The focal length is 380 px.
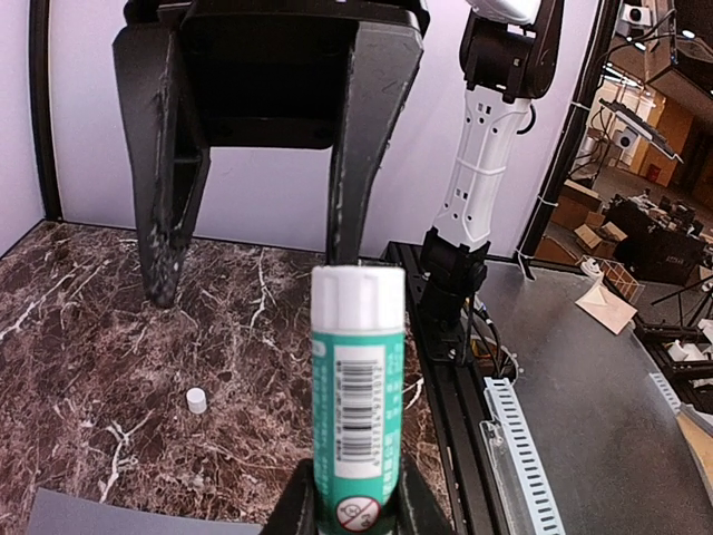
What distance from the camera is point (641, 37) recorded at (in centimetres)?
46.0

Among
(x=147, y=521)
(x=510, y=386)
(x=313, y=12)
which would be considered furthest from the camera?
(x=510, y=386)

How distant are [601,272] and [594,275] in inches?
1.44

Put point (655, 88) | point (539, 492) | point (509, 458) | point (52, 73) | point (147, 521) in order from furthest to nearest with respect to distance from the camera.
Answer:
point (655, 88) > point (52, 73) > point (509, 458) > point (539, 492) > point (147, 521)

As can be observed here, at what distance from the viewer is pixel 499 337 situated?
531 millimetres

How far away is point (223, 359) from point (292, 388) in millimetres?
91

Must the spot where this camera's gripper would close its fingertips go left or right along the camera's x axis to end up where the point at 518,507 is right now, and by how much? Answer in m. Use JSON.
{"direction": "right", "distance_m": 0.176}

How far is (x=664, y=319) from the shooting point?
7.492 ft

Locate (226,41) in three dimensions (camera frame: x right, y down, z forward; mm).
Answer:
(-38, -71, 100)

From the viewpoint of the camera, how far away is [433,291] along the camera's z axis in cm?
52.4

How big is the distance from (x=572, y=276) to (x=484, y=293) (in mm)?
298

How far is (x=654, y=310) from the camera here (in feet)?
7.78

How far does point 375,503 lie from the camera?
0.07 metres

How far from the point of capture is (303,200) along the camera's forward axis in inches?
27.60

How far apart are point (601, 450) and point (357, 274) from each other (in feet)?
1.69

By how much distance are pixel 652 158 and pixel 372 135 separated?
5923 mm

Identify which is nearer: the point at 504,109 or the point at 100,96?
the point at 504,109

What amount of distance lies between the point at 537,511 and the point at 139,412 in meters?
0.43

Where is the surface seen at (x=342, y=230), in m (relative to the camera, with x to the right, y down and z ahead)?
(-0.001, -0.010, 0.094)

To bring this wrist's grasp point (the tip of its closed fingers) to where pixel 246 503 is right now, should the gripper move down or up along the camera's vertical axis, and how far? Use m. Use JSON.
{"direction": "down", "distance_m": 0.157}

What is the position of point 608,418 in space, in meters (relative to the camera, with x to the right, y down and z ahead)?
(0.376, 0.214, 0.432)

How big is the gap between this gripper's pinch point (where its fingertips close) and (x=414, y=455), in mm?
317

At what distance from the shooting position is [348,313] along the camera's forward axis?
6.9 centimetres

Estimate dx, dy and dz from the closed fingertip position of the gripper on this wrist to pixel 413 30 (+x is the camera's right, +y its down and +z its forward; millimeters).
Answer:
(17, -124, 4)

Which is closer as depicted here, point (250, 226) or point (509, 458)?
point (509, 458)

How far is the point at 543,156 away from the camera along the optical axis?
65.5 cm

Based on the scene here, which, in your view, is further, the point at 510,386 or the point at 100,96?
the point at 100,96
